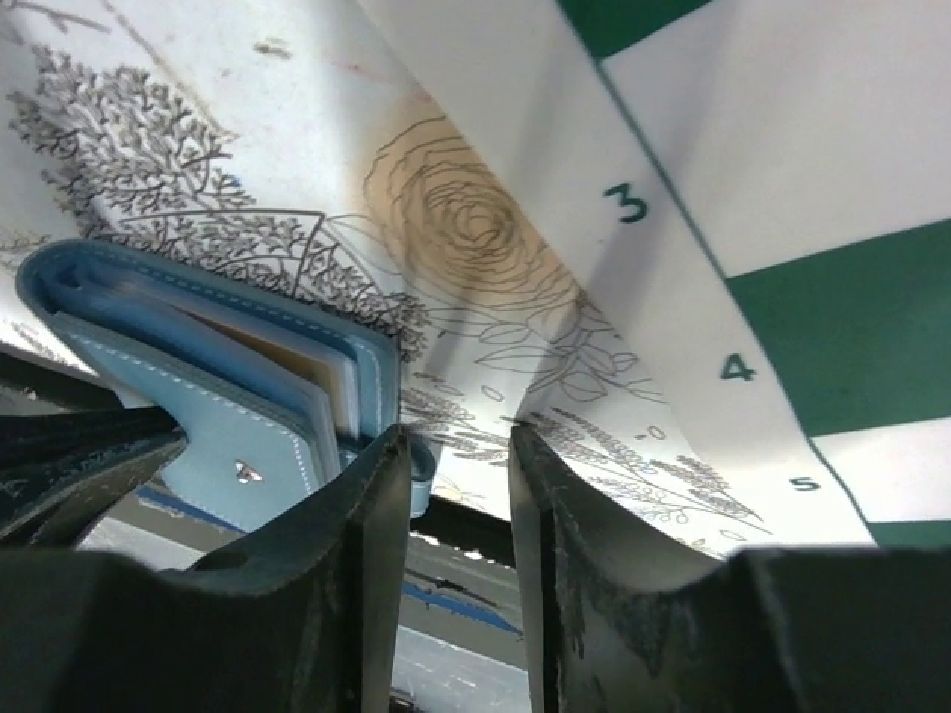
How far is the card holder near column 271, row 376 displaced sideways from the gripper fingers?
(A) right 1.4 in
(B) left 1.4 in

B

